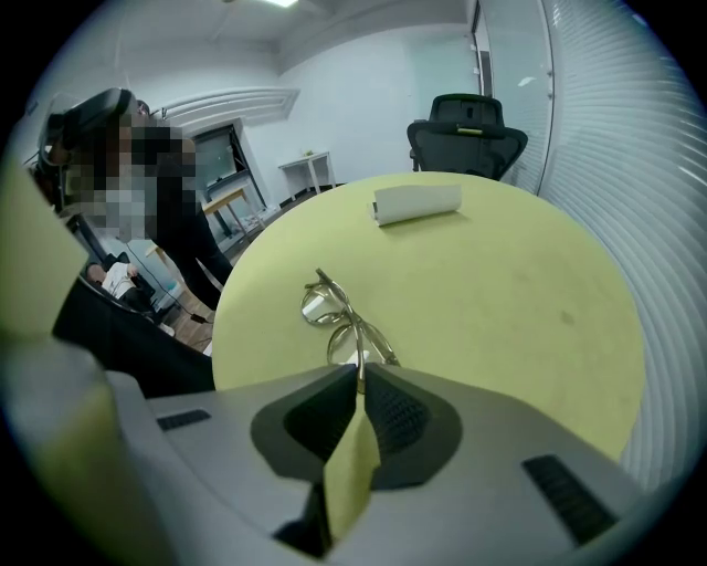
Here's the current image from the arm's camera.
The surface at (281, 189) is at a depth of 111.7 inches.
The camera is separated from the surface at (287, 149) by 102.8 inches.
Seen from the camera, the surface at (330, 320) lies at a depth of 6.6 inches.
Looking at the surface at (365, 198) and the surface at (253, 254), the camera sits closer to the surface at (253, 254).
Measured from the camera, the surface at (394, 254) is 8.9 inches away.
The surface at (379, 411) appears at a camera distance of 3.4 inches.
